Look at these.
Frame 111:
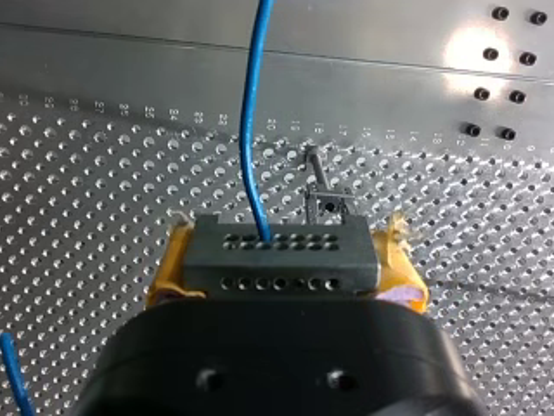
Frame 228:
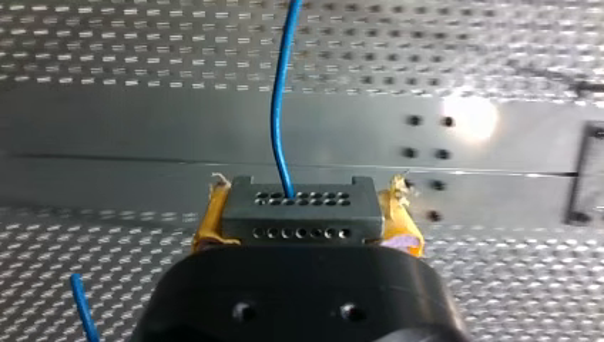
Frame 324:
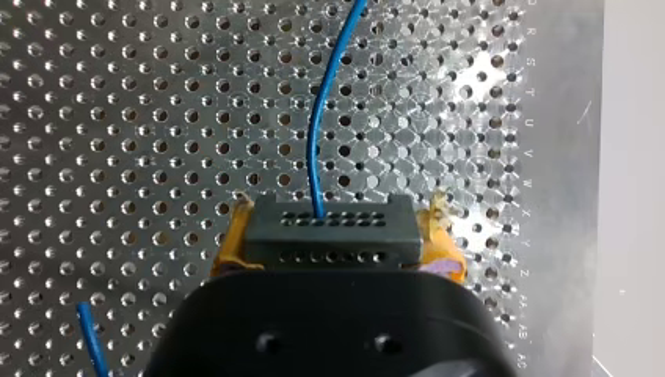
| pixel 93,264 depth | 30.8 centimeters |
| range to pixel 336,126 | 31.0 centimeters |
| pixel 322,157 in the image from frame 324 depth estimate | 31.0 centimeters |
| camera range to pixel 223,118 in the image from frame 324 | 31.2 centimeters |
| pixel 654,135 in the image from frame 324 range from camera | 32.3 centimeters |
